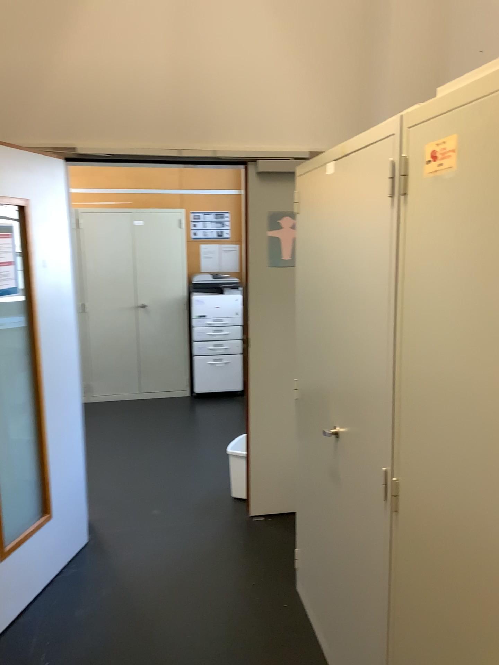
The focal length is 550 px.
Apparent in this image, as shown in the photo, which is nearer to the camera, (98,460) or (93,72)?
(93,72)

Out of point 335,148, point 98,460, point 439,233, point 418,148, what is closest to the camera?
point 439,233

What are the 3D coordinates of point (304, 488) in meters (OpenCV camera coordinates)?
(0.23, 0.67, 2.27)

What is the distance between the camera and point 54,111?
2703 mm

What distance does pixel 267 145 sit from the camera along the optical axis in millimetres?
2918

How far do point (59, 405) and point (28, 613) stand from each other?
90 centimetres

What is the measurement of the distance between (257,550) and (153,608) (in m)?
0.64

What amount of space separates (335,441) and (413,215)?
90 centimetres

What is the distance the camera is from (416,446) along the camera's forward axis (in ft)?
4.20

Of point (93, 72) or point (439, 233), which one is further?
point (93, 72)

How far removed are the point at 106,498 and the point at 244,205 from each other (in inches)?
77.2

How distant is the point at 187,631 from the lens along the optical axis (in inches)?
89.6

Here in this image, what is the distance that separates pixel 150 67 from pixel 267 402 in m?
1.86

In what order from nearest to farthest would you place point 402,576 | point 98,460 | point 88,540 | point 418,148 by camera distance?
point 418,148 → point 402,576 → point 88,540 → point 98,460

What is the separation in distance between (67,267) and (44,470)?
3.19ft

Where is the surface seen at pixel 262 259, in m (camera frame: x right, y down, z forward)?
(0.08, -0.36, 3.01)

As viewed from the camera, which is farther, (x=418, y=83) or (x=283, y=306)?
(x=283, y=306)

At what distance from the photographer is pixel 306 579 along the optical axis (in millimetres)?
2287

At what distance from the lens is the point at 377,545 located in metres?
1.53

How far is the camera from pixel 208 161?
2.85 m

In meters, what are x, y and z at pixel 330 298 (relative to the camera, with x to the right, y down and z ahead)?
(0.28, -0.09, 1.88)

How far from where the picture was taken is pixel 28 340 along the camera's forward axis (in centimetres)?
244

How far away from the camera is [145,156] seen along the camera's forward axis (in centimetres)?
278
